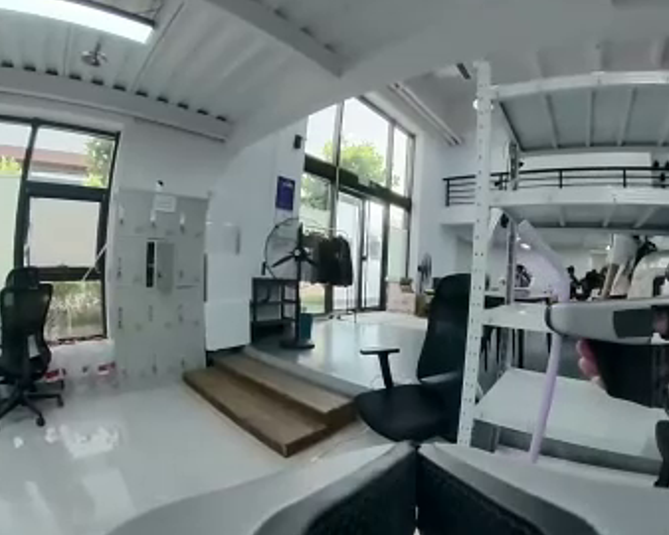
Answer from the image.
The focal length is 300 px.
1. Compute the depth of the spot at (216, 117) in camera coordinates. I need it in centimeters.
342.4cm.
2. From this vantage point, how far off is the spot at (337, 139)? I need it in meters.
That's 5.174m.
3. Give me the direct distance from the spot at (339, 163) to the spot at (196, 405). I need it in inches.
Close to 169.7in.
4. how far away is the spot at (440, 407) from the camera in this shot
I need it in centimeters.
The depth is 132.7cm.
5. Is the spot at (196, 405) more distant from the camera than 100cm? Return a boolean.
True
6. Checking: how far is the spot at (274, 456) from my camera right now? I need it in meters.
Roughly 1.673m.
